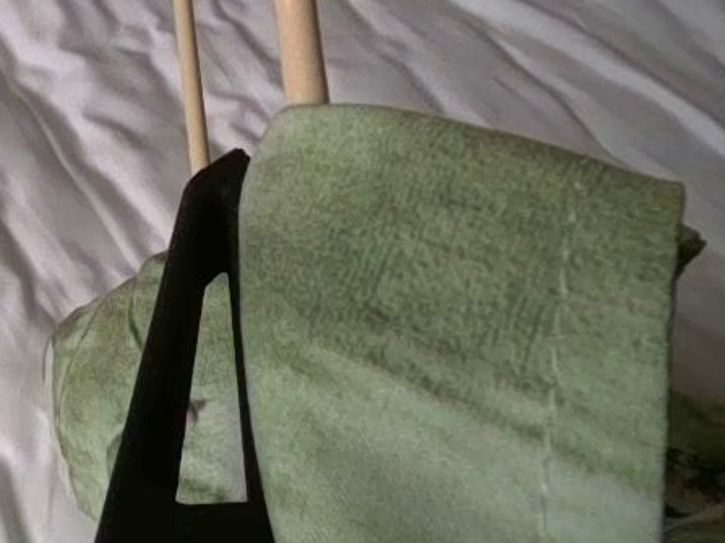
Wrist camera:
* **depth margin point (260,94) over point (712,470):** 4.3 in
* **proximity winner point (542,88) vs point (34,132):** Point (34,132)
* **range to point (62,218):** 20.0 in
